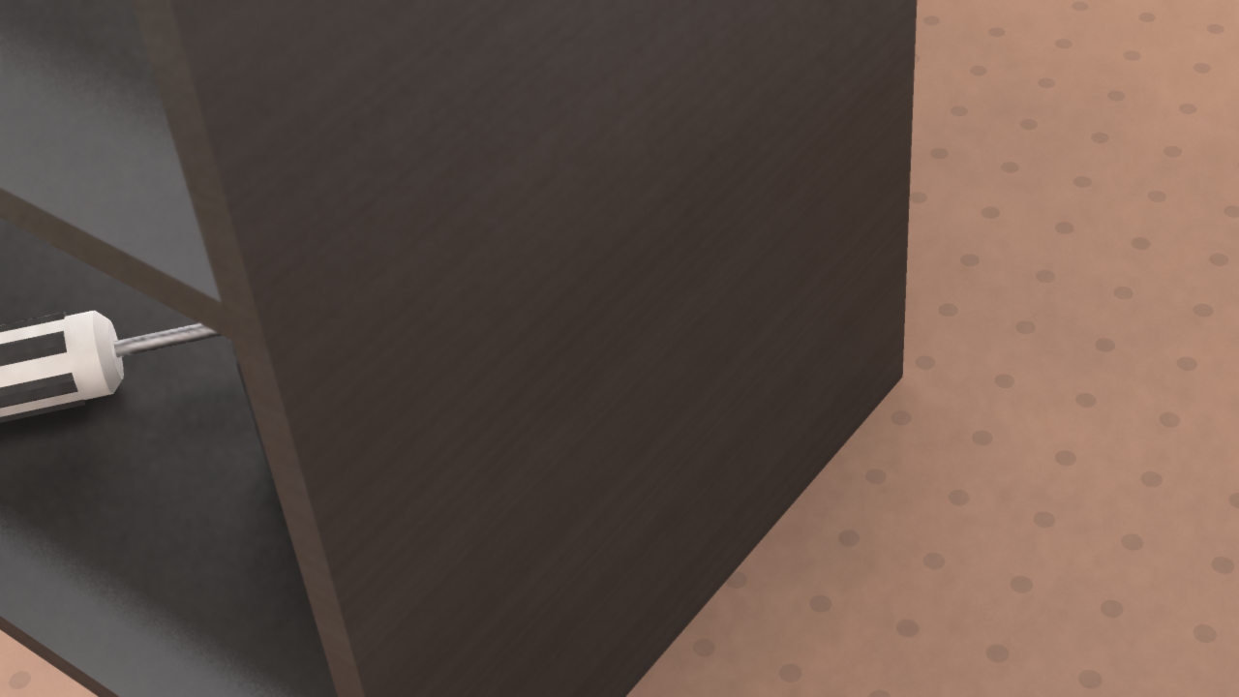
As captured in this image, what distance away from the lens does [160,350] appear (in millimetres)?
500

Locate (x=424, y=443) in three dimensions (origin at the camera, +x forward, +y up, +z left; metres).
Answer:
(0.318, -0.015, 0.032)

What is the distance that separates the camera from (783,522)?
45.3 centimetres

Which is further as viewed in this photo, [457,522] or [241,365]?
[457,522]

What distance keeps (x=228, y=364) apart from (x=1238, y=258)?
26.0cm

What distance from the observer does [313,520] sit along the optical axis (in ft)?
0.989

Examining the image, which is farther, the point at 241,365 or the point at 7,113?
the point at 7,113

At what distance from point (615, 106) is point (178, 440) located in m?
0.195

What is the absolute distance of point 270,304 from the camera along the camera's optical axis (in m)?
0.272

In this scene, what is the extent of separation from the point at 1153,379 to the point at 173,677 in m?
0.241

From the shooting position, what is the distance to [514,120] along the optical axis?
0.995 feet

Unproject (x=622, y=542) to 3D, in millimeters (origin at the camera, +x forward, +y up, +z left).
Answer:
(392, -39, -1)

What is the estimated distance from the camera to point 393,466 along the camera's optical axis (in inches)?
12.32

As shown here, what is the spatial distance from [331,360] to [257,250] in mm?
28

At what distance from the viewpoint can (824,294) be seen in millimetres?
426

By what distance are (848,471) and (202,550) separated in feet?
0.497

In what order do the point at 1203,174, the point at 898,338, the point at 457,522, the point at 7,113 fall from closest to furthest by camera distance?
the point at 7,113
the point at 457,522
the point at 898,338
the point at 1203,174

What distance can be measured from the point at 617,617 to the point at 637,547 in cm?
1.6

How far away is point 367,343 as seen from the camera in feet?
0.965

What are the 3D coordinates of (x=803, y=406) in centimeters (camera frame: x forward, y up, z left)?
(44.0, -1.3, -4.1)

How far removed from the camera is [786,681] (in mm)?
422

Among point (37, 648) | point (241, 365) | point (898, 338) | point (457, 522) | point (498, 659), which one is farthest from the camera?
point (898, 338)

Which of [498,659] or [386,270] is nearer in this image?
[386,270]
